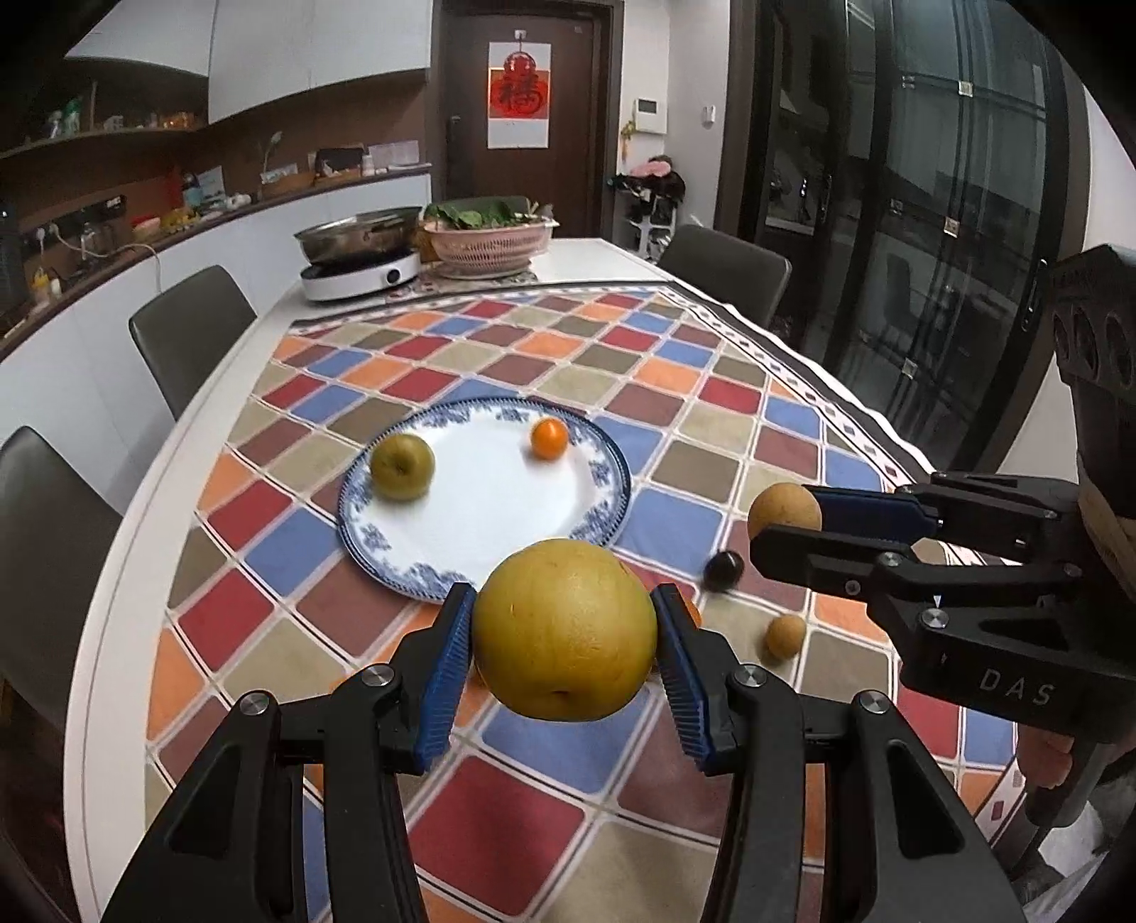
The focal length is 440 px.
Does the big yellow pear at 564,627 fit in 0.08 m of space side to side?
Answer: yes
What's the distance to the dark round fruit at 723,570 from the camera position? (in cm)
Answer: about 25.2 cm
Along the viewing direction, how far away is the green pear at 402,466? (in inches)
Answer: about 11.5 in
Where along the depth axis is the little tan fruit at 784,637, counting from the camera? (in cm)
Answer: about 21.5 cm
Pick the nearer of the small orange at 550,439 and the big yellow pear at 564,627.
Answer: the big yellow pear
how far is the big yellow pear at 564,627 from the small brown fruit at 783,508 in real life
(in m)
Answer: about 0.089 m
